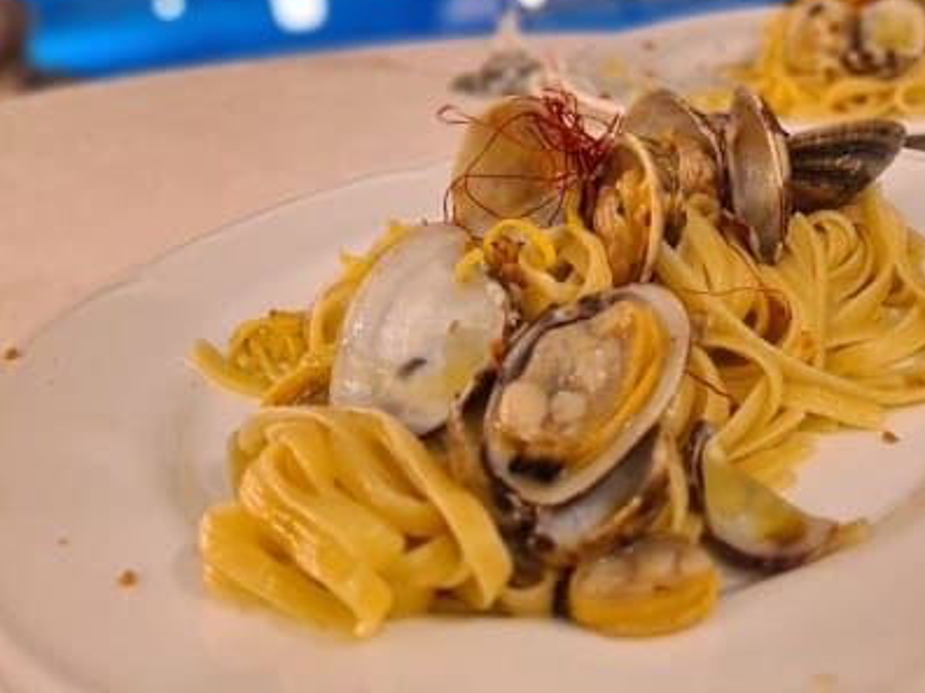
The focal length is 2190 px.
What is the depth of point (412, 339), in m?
0.428
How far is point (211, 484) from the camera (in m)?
0.438
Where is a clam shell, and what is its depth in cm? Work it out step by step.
Location: (631, 428)
Edges: (508, 488), (673, 295)
Apparent span = √((673 - 508)² + (488 - 295)²) = 254 px
Physical span ≈ 4.7 cm
Depth = focal length × physical span / apparent span = 2190 × 4.7 / 254 = 40.5 cm
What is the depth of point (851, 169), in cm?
50.3
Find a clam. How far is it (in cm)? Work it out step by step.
Location: (582, 390)
Edges: (501, 484), (671, 295)
Apparent span = √((671 - 501)² + (484 - 295)²) = 254 px
Physical span ≈ 4.7 cm
Depth = focal length × physical span / apparent span = 2190 × 4.7 / 254 = 40.5 cm
